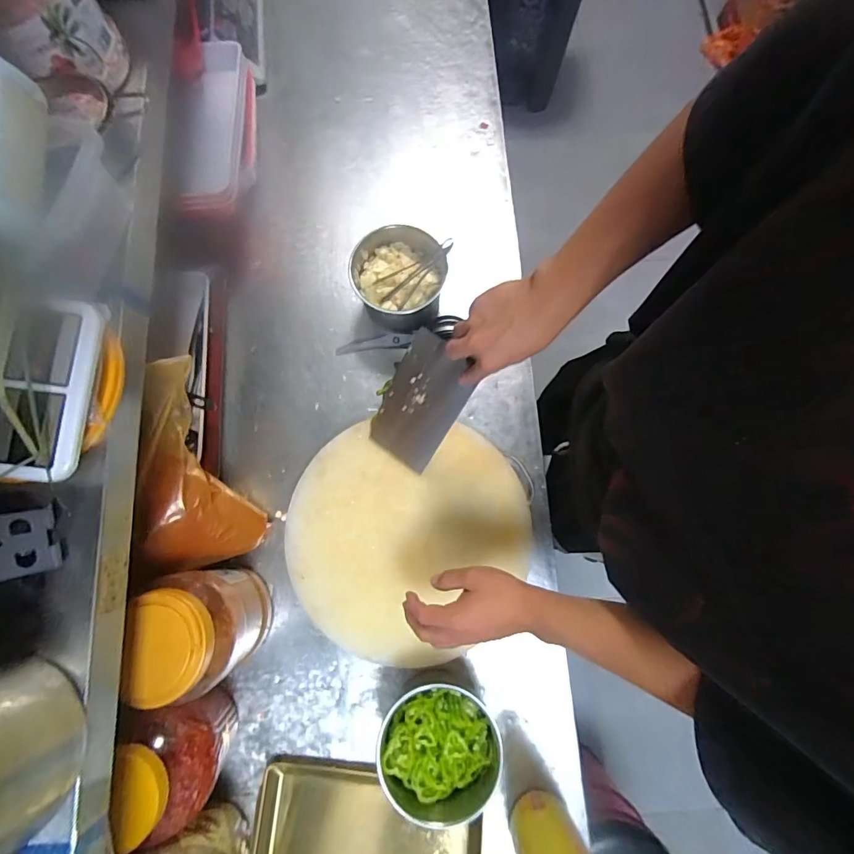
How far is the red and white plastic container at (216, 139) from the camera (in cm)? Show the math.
Edges: (218, 41), (216, 217)
Actual size ≈ 30.2 cm
Size in pixels = √((218 - 216)² + (217 - 41)²) = 176 px
Focal length ≈ 430 px
Distance from the camera = focal length · actual size / size in pixels = 430 · 30.2 / 176 = 73.8 cm
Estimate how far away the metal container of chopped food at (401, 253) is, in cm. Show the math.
Edges: (398, 224), (398, 332)
Actual size ≈ 18.0 cm
Size in pixels = 332 - 224 = 108 px
Distance from the camera = focal length · actual size / size in pixels = 430 · 18.0 / 108 = 71.7 cm
